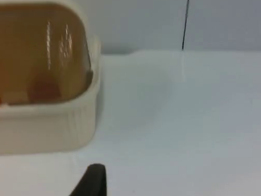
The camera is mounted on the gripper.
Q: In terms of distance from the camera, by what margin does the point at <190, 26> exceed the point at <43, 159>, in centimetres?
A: The point at <190, 26> is farther from the camera than the point at <43, 159> by 24.5 centimetres.
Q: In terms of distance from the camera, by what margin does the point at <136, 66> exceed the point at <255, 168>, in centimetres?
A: The point at <136, 66> is farther from the camera than the point at <255, 168> by 25.4 centimetres.
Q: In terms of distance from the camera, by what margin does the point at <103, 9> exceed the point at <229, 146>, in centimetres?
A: The point at <103, 9> is farther from the camera than the point at <229, 146> by 20.5 centimetres.
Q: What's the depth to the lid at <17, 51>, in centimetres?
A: In this image, the depth of the lid at <17, 51> is roughly 52.0 centimetres.
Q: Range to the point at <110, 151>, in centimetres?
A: From the look of it, the point at <110, 151> is 58.6 centimetres from the camera.
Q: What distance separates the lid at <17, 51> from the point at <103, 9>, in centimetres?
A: The distance separating the lid at <17, 51> and the point at <103, 9> is roughly 33.8 centimetres.
